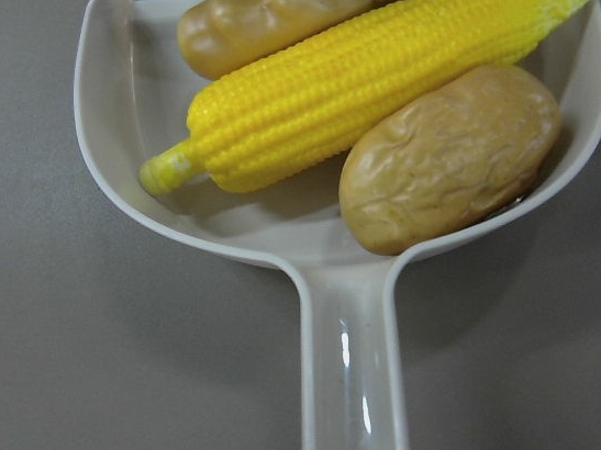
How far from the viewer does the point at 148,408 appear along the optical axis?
0.783 feet

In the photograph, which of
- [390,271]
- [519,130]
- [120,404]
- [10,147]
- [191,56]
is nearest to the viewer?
[390,271]

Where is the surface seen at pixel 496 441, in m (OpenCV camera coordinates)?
(0.084, 0.093, 0.213)

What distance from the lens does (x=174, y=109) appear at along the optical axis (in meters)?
0.257

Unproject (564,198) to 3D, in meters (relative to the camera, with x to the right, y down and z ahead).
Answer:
(0.123, -0.013, 0.234)

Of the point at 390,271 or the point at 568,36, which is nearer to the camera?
the point at 390,271

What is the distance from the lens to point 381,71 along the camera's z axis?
20.1 cm

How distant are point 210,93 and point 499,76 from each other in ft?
0.374

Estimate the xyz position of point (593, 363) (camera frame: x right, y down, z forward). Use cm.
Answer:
(12.7, 6.0, 21.5)

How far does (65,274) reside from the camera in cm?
26.1

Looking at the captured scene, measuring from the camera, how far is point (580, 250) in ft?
0.745

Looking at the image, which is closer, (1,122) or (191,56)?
(191,56)

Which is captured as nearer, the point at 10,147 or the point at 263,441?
the point at 263,441

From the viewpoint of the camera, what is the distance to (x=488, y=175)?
189mm

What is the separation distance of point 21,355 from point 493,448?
0.226 meters

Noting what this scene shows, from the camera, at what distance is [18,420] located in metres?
0.246

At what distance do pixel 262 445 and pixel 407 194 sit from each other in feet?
0.425

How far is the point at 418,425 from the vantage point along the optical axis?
0.219 meters

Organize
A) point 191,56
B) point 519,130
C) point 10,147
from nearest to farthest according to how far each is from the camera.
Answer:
1. point 519,130
2. point 191,56
3. point 10,147

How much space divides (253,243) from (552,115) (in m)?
0.134

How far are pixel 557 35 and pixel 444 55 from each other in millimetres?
65

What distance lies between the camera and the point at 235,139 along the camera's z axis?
20.8cm

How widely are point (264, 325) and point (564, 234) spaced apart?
14.5 cm
